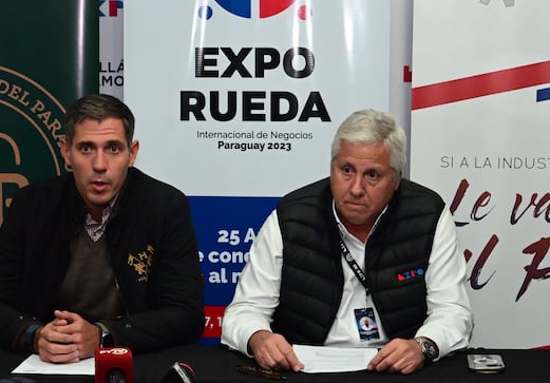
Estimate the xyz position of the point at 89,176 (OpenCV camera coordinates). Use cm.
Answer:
(-57, -5, 226)

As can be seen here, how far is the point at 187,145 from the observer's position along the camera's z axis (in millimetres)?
3286

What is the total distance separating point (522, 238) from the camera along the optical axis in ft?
10.7

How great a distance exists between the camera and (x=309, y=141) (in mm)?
3288

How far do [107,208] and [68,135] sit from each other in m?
0.26

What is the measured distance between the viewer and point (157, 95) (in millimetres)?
3257

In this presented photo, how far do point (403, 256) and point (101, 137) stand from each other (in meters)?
0.99

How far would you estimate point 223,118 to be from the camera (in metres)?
3.28

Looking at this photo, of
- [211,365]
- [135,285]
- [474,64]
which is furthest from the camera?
[474,64]

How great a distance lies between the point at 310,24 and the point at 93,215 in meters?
1.41

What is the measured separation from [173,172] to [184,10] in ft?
2.35

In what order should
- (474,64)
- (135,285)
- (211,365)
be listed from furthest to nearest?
(474,64) → (135,285) → (211,365)

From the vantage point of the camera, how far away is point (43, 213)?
2.32 metres

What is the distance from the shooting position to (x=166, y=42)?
10.7 feet

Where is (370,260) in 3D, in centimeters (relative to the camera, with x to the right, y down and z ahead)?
(29, 21, 226)

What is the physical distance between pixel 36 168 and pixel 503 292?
2201mm

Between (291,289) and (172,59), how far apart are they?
141 cm

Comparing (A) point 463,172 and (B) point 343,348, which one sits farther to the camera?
(A) point 463,172

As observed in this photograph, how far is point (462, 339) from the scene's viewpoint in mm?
2050

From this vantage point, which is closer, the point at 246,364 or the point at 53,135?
the point at 246,364

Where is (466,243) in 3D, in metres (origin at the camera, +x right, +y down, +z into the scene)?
(0.84, 0.23, 3.29)

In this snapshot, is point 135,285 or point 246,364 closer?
point 246,364

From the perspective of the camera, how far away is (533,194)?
128 inches
